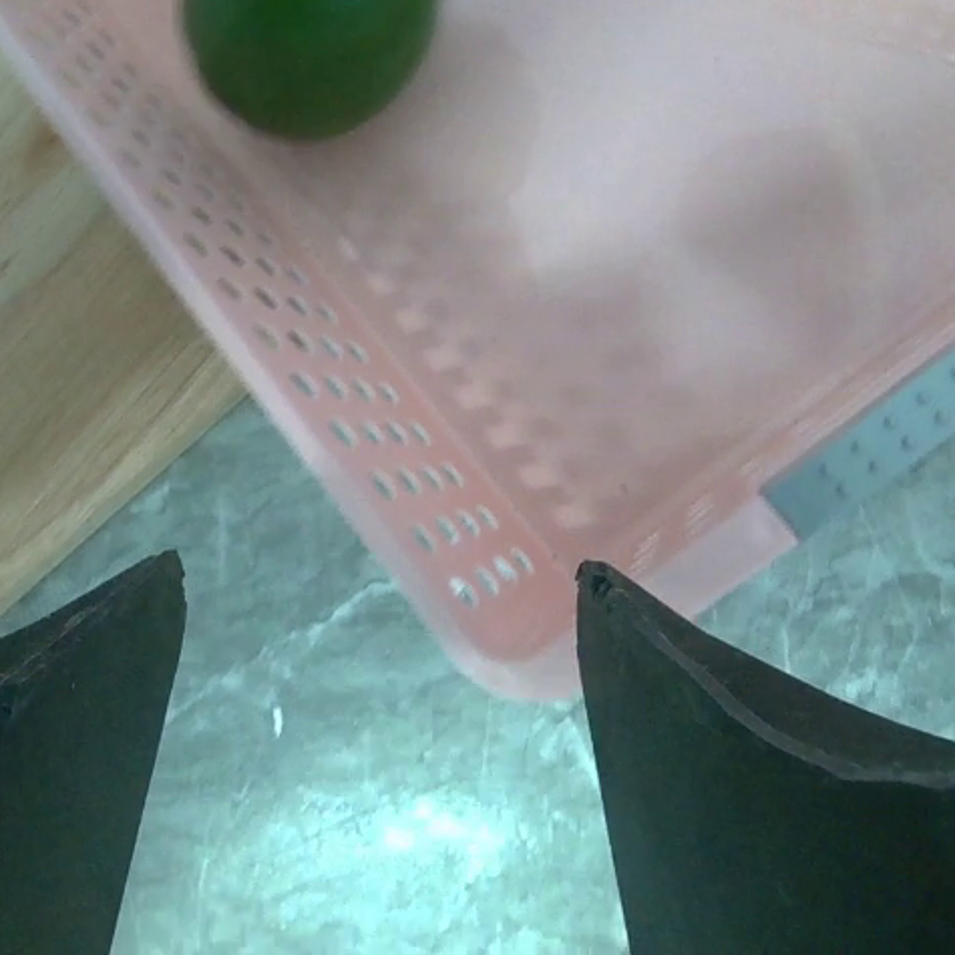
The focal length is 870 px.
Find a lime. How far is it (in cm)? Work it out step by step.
Position in the image: (306, 55)
Opposite edges: (196, 64), (419, 64)
Apparent size = 419 - 196 = 223 px
True size ~ 5.7 cm
Distance from the camera = focal length * true size / apparent size = 870 * 5.7 / 223 = 22.2 cm
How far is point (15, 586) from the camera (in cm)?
31.0
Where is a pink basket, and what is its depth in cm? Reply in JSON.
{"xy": [559, 296], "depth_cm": 24.6}
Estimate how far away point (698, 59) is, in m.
0.233
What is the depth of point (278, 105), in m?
0.220
